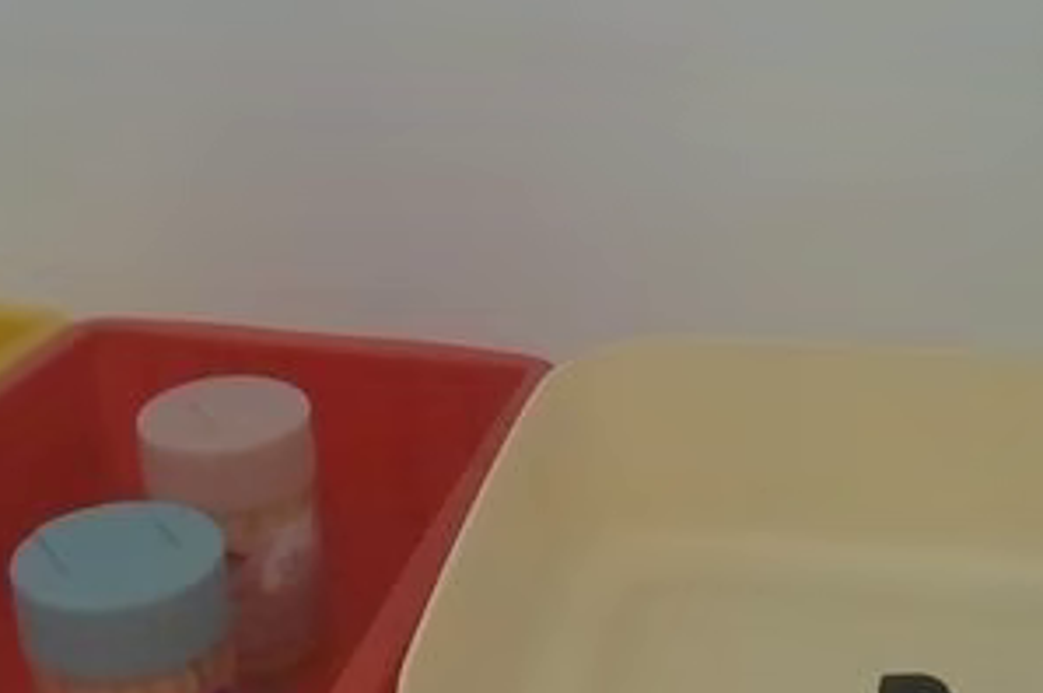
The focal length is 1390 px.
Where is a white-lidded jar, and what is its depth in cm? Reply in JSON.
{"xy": [229, 449], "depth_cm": 38.0}
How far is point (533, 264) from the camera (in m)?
0.534
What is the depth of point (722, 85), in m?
0.490
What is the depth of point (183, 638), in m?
0.318
